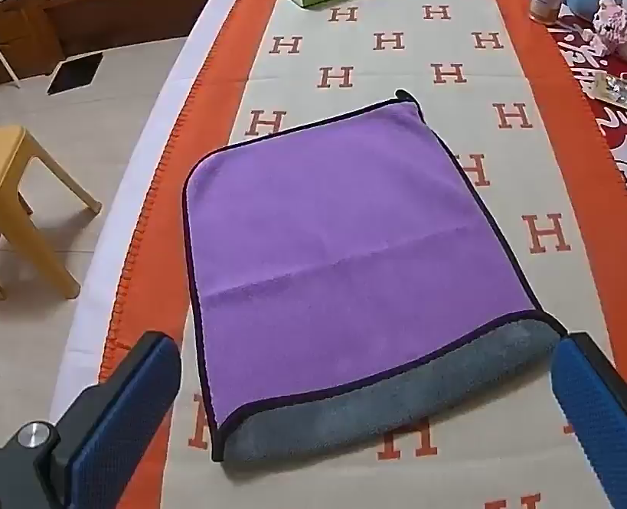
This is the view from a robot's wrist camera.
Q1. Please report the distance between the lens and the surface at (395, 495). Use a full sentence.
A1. The distance between the lens and the surface at (395, 495) is 31.7 cm.

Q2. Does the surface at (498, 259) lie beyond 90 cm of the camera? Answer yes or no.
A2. No.

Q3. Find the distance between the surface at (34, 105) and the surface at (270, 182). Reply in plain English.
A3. Straight-line distance, the surface at (34, 105) to the surface at (270, 182): 207.5 cm.

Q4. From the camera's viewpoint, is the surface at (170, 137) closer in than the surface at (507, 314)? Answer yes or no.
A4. No.

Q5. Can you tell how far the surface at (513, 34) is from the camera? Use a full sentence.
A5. The surface at (513, 34) appears at a camera distance of 61.7 cm.

